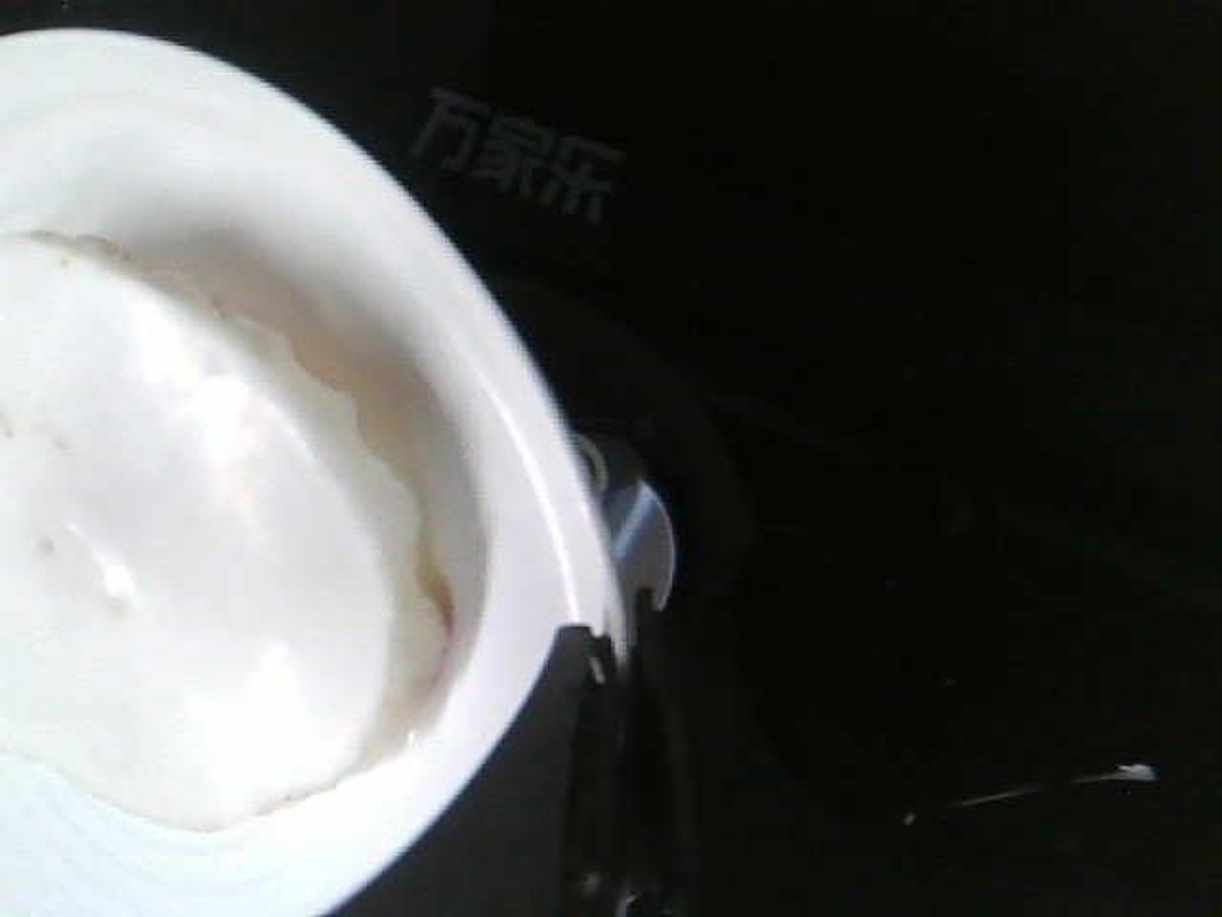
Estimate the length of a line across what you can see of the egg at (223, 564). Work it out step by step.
Actual size ≈ 6.7 cm
Edge pixels: (223, 314), (223, 826)
Size in the image = 826 − 314 = 512 px
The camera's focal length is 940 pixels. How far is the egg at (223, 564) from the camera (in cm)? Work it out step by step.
Depth = focal length × actual size / size in the image = 940 × 6.7 / 512 = 12.3 cm
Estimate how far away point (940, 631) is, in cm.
16.7
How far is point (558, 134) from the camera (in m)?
0.189
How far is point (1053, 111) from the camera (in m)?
0.168
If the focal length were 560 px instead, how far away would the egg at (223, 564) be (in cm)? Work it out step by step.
Depth = focal length × actual size / size in the image = 560 × 6.7 / 512 = 7.3 cm
